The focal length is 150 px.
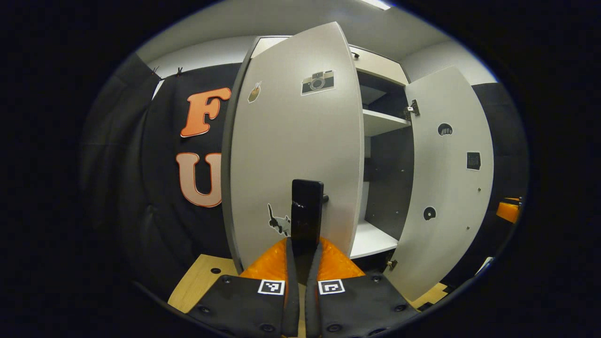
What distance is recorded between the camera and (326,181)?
0.11 m

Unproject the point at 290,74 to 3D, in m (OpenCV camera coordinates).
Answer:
(-0.008, -0.109, 0.120)

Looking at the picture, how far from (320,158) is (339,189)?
0.100 ft

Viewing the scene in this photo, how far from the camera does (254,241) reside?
146 millimetres

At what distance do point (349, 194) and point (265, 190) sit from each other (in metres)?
0.08

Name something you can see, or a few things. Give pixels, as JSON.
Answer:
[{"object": "white bottom board", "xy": [373, 239]}, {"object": "hinge", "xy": [412, 108]}, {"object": "small cat sticker", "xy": [279, 220]}]

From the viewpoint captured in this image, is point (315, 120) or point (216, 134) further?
point (216, 134)

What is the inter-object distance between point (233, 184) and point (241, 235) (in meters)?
0.07

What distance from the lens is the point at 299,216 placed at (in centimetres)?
11.2

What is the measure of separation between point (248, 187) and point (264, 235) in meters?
0.06

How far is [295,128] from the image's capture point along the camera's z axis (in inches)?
4.76

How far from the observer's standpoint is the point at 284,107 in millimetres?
123

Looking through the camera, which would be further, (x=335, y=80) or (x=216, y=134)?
(x=216, y=134)

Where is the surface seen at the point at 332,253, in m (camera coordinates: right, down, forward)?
(0.025, 0.069, 0.094)

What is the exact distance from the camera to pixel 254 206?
5.61 inches

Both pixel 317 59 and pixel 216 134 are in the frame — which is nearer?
pixel 317 59

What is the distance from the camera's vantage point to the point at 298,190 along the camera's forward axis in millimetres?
112

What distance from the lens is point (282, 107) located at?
0.409 ft
